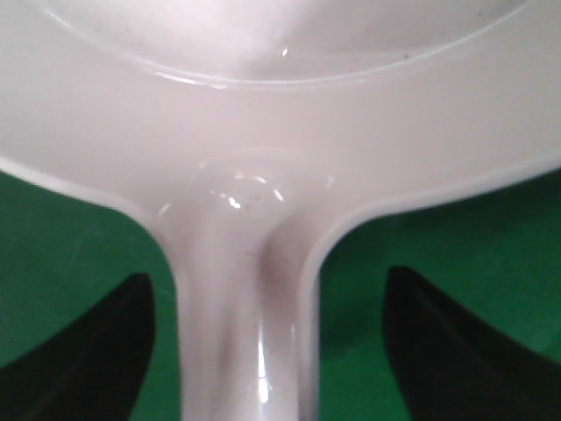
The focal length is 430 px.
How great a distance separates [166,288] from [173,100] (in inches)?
3.46

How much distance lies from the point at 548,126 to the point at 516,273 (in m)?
0.060

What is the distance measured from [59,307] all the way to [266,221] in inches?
5.16

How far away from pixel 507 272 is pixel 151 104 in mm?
131

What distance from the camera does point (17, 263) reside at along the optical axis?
0.614 feet

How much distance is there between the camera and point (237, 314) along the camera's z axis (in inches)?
4.75

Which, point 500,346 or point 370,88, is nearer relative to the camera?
point 500,346

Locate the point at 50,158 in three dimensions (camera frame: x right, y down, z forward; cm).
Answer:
(-5.6, -0.9, 11.2)

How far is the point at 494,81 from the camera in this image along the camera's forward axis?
110mm

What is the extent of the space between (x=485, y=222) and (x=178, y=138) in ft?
0.340

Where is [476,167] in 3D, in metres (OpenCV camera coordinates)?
(0.056, -0.007, 0.118)

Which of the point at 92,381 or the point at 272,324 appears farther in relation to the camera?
the point at 272,324

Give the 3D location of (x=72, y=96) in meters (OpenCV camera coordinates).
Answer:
(-0.052, -0.025, 0.116)

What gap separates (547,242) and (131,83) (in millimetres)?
143

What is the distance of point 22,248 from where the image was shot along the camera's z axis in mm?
183

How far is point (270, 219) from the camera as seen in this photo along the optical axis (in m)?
0.116

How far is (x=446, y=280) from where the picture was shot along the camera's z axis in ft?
0.523

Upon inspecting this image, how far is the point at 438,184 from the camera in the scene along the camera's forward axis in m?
0.121

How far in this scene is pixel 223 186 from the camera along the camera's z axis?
0.118 meters

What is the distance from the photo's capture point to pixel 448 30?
124 mm

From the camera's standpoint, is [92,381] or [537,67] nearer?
[92,381]
